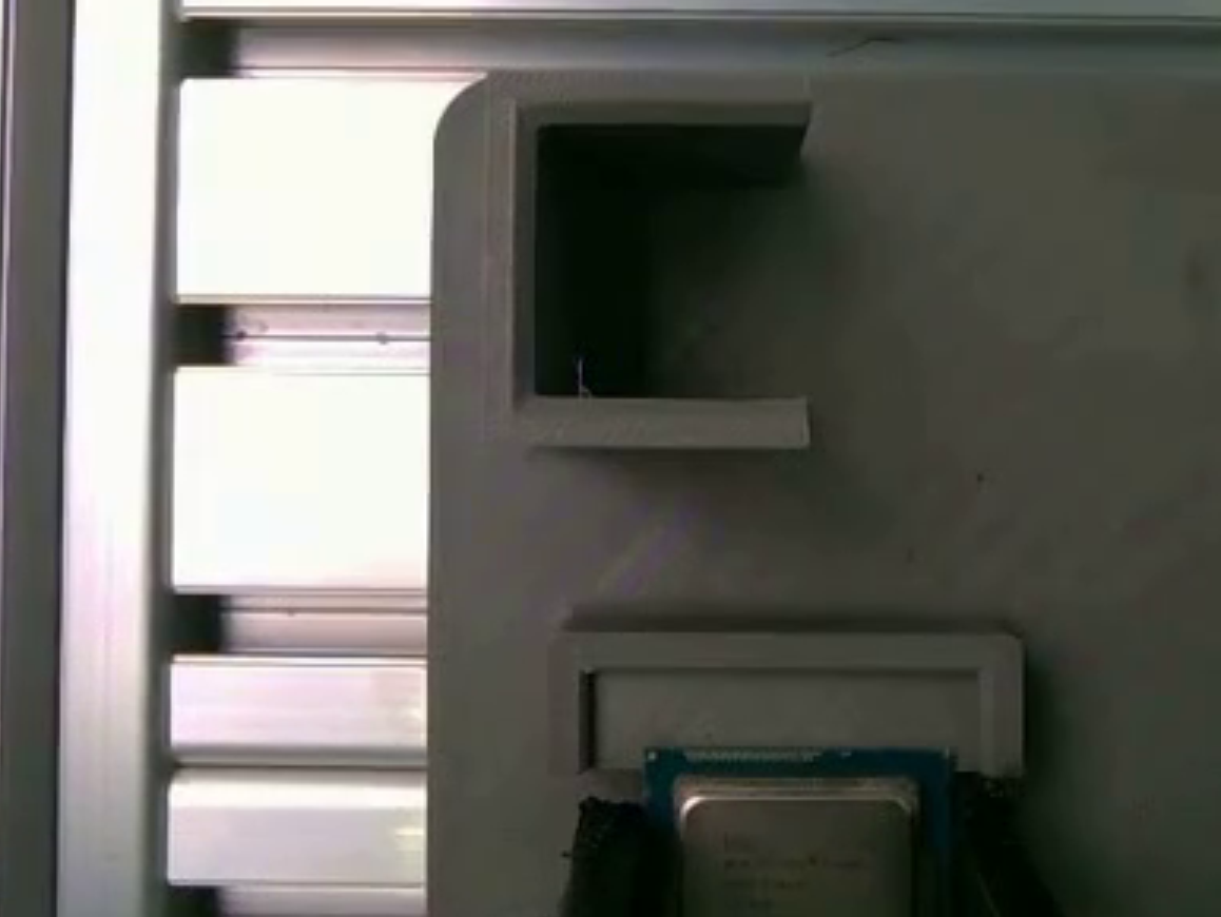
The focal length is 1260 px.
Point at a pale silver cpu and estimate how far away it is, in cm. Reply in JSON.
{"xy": [798, 864], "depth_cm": 14.8}
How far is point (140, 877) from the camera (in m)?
0.172
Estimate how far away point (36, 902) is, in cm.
17.3
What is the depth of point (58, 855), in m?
0.172
